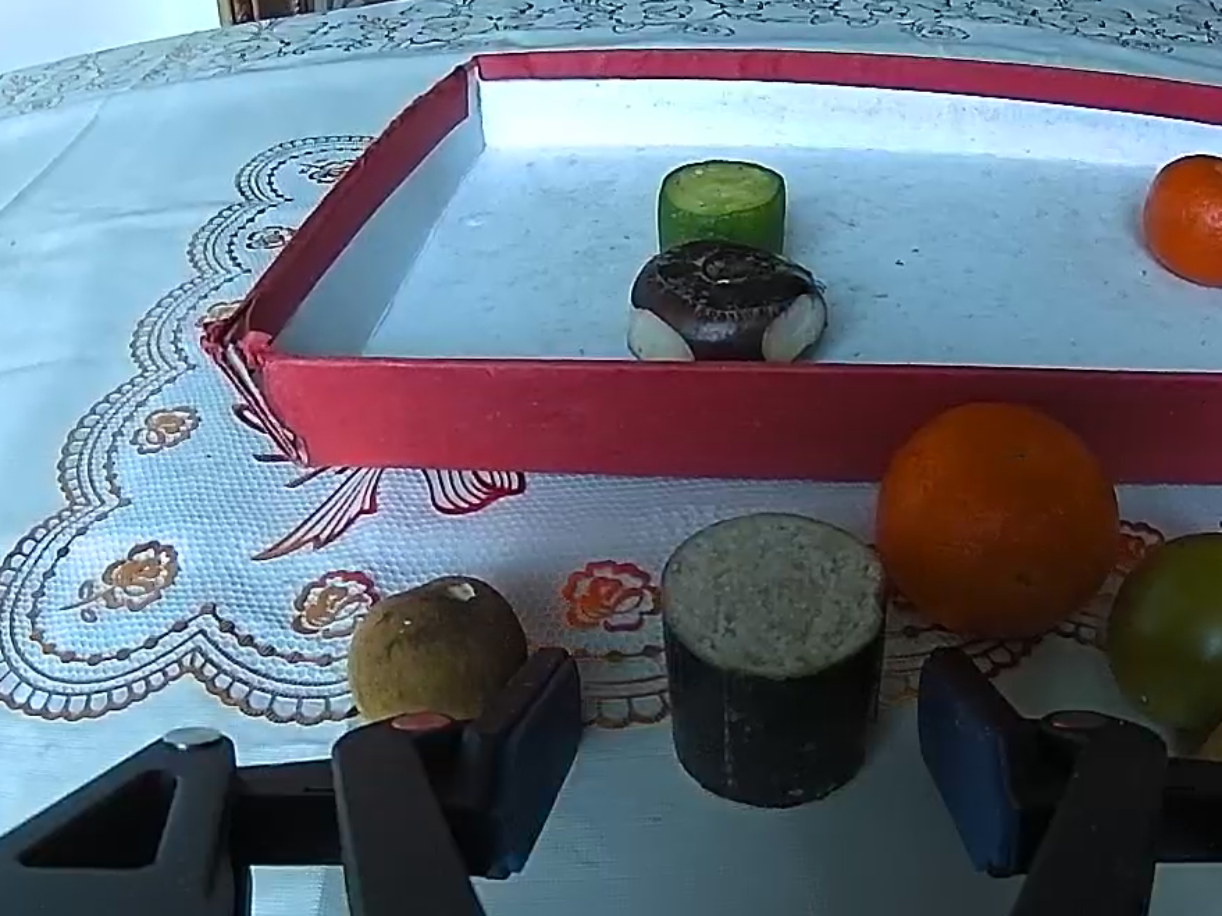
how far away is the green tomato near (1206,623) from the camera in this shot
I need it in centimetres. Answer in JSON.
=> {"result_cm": 15.3}
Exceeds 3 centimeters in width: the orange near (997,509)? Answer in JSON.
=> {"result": true}
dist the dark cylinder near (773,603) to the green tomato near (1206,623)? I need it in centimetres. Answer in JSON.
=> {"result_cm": 7.0}
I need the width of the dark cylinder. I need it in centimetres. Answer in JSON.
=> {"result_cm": 3.0}
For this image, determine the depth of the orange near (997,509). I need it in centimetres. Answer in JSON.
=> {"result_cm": 16.9}
